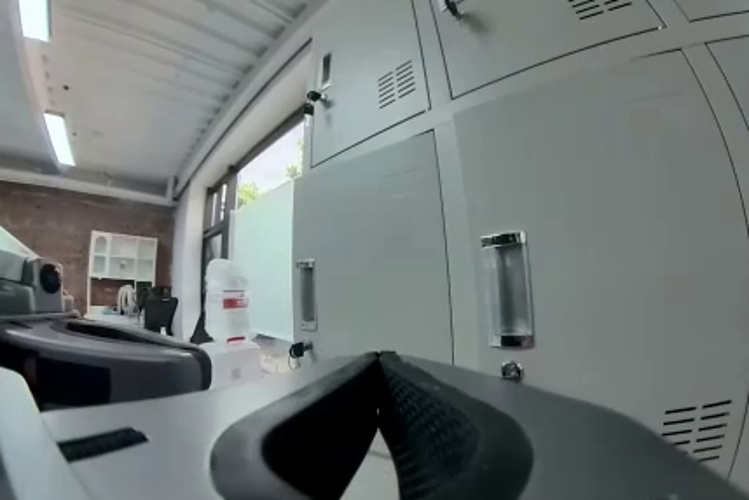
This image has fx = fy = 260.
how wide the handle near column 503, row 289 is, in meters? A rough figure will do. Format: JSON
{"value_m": 0.05}
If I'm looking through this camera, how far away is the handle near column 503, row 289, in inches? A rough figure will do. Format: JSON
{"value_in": 9}
